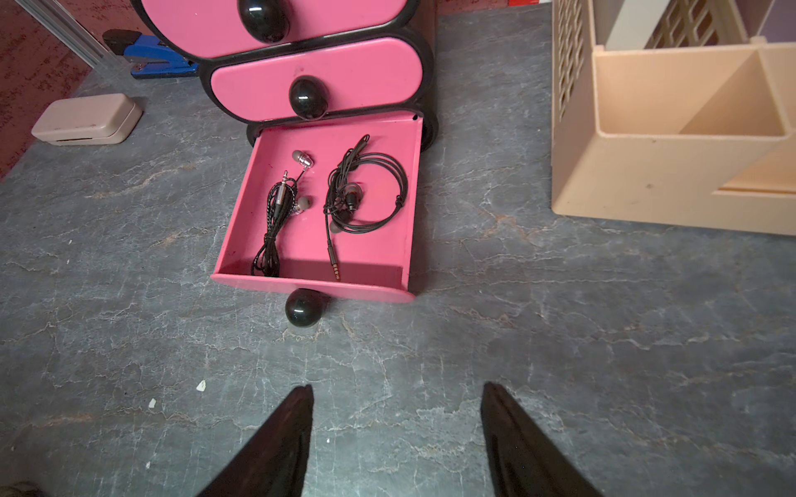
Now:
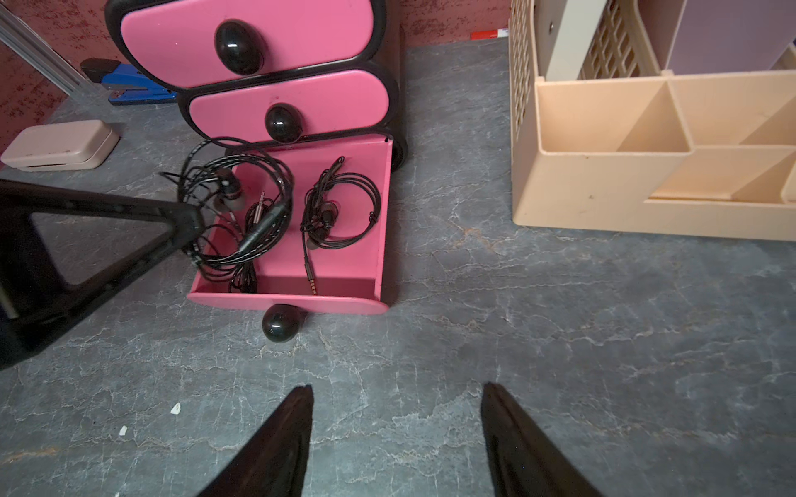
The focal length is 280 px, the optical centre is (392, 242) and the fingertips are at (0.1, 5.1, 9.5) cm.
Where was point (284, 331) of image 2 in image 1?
[307, 316]
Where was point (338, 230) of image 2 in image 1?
[362, 213]
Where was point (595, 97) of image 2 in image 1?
[665, 69]
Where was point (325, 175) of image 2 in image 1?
[349, 155]
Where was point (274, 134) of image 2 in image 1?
[298, 110]
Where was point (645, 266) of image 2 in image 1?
[703, 264]
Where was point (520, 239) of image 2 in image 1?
[558, 229]
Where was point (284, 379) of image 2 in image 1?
[306, 363]
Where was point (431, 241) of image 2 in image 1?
[461, 228]
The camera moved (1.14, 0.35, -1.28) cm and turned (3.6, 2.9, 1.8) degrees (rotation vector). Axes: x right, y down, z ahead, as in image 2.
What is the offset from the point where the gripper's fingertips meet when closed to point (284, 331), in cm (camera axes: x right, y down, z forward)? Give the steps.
Match in image 1: (307, 316)
Lens distortion: small
Without the rotation = (307, 316) rotated by (-3.6, -2.9, -1.8) degrees = (292, 340)
Disparity in y = 340 − 331 = 9 px, too small to triangulate
Depth by eye ≈ 22.6 cm
Right of the camera ≈ -8.7 cm
Down from the camera ≈ 6.7 cm
Offset = (right, down, depth) − fingertips = (-8.7, 6.7, 22.6) − (0.1, 5.1, 9.5) = (-8.8, 1.6, 13.1) cm
Would the fingertips close on that exact spot? no
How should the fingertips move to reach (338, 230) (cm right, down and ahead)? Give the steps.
Match in image 1: (362, 213)
Lens distortion: small
Without the rotation = (362, 213) rotated by (-3.6, -2.9, -1.8) degrees = (347, 232)
Disparity in x = 347 − 338 = 9 px, too small to triangulate
Depth by eye ≈ 28.3 cm
Right of the camera = (x − centre x) × depth / focal length = (338 − 392) × 28.3 / 280 = -5.5 cm
Down from the camera = (y − centre y) × depth / focal length = (230 − 242) × 28.3 / 280 = -1.2 cm
Offset = (right, down, depth) − fingertips = (-5.5, -1.2, 28.3) − (0.1, 5.1, 9.5) = (-5.6, -6.3, 18.8) cm
Would the fingertips close on that exact spot? no
